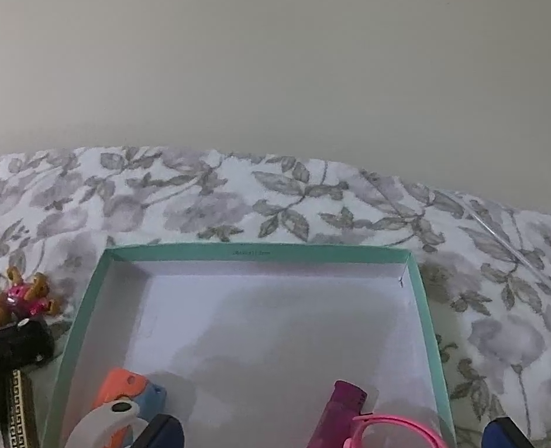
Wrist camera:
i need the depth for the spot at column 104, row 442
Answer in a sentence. The depth is 4.8 in.
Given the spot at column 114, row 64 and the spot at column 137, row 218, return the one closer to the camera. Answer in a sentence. The nearer one is the spot at column 137, row 218.
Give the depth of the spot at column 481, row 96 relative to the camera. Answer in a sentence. It's roughly 12.1 in from the lens.
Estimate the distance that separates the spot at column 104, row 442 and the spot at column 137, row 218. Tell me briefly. Straight line: 9.1 in.
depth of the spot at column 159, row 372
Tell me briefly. 8.1 in.
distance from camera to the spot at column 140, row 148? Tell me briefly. Roughly 16.6 in.
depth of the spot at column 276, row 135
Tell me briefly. Approximately 15.5 in.
